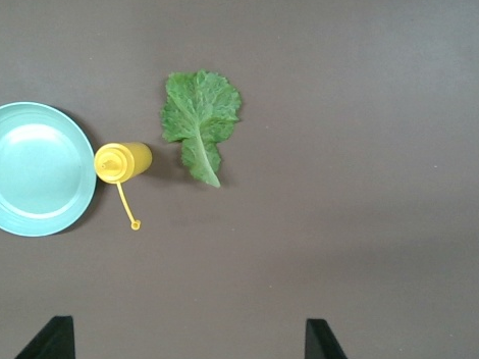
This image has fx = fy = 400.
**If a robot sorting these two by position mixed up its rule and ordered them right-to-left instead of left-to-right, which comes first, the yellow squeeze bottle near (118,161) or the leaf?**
the leaf

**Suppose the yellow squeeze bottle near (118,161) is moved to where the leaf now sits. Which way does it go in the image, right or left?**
right

